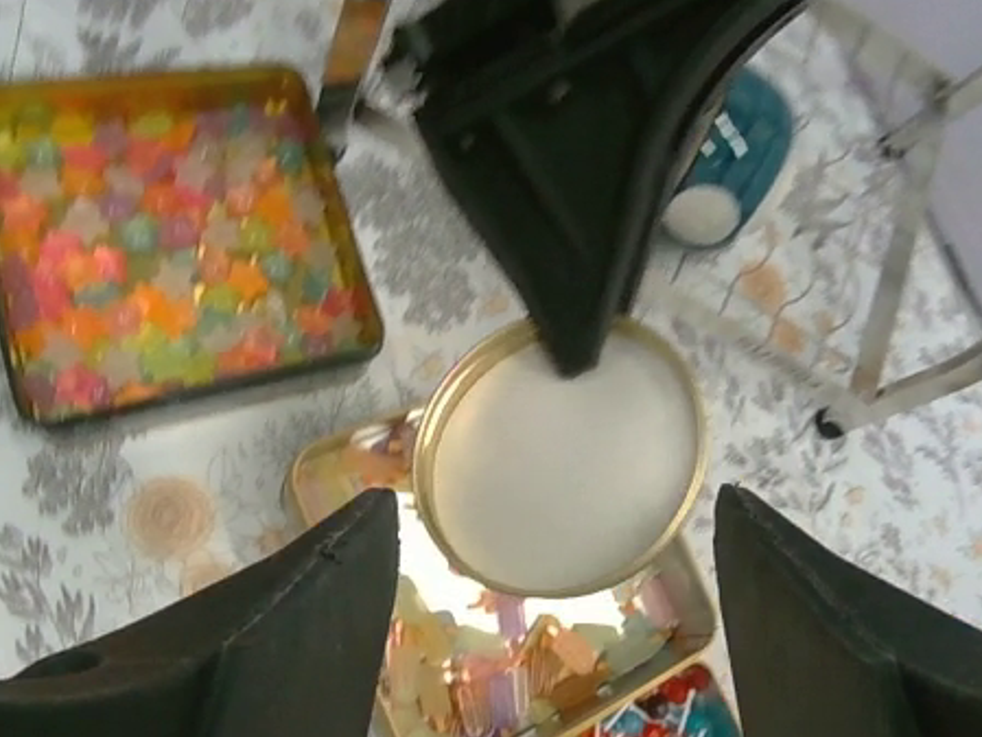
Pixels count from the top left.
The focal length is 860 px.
What's the range from the camera to the round gold lid at column 560, row 455? Roughly is fine. Reply in plain English.
The camera is 25 cm from the round gold lid at column 560, row 455.
